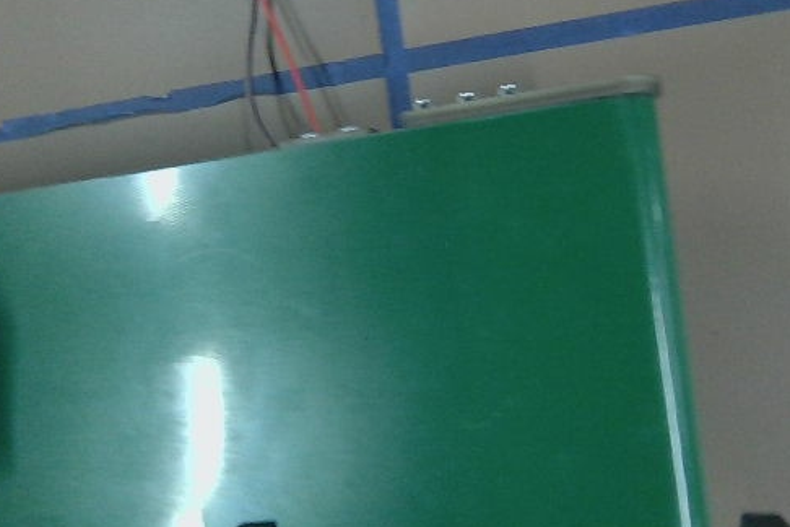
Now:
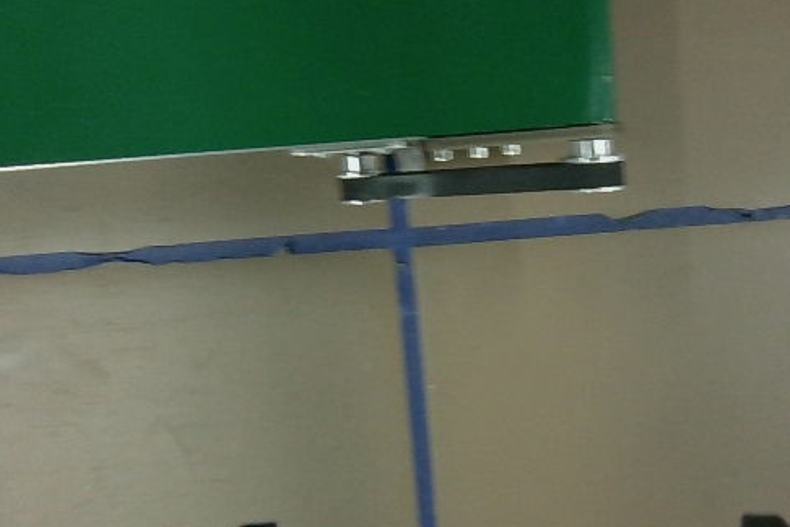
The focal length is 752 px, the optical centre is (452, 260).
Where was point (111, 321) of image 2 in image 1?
out of view
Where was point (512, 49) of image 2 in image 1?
[556, 485]
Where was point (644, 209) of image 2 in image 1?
out of view
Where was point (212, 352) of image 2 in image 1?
out of view
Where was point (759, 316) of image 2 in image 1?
out of view
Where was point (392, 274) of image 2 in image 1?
out of view
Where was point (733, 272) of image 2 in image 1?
out of view
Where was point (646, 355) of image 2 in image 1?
out of view
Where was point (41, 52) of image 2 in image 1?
[49, 479]
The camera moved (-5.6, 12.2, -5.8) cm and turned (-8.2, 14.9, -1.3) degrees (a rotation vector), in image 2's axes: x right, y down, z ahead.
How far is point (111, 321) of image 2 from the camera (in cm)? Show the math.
Same point in image 1: out of view, so can't triangulate
Depth by eye ≈ 39.6 cm
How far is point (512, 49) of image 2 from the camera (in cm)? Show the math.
Same point in image 1: (556, 485)
Lens distortion: small
With the camera's turn undone = (556, 485) rotated by (8.2, -14.9, 1.3) degrees = (355, 371)
Disparity in y = 371 − 49 = 322 px
Pixels from centre = 371 − 260 = 111 px
Depth = (focal length × move down − pixels from centre × move ahead) / disparity = (752 × 12.2 − 111 × (-5.8)) / 322 = (9174.4 − (-643.8)) / 322 = 9818.2 / 322 = 30.5 cm
